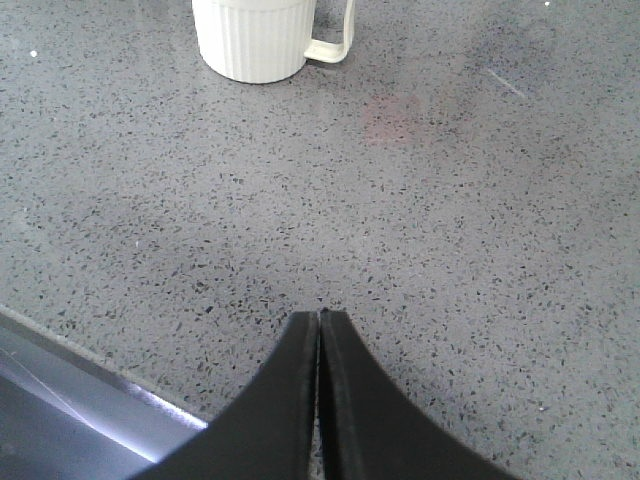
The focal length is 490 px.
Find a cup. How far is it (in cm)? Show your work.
Position in the image: (252, 40)
Edge pixels: (198, 41), (351, 41)
Apparent span = 351 - 198 = 153 px
Real span ≈ 9.8 cm
Depth = focal length · real span / apparent span = 490 · 9.8 / 153 = 31.4 cm
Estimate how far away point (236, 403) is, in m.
0.075
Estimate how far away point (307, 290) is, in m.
0.243
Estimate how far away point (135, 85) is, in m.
0.313
